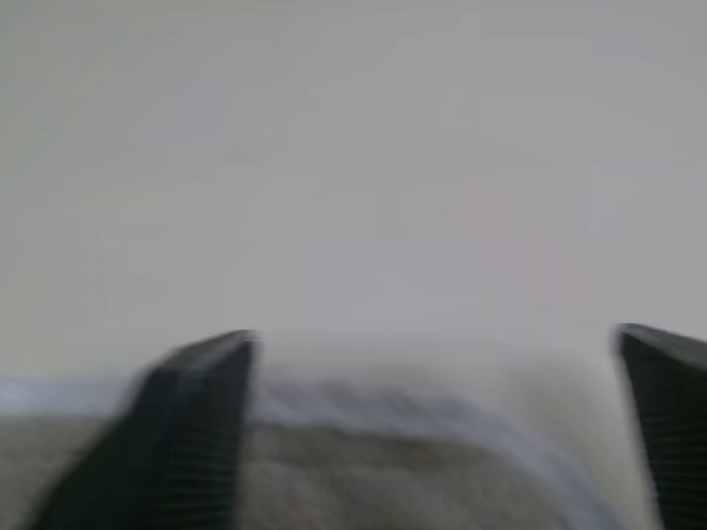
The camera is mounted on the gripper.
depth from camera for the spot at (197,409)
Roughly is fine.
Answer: 0.07 m
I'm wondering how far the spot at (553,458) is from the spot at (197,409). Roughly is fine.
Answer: 0.06 m
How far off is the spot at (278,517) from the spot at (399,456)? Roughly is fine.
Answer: 0.02 m
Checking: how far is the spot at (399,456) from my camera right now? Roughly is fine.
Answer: 0.11 m
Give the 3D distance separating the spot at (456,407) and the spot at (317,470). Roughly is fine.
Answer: 0.03 m
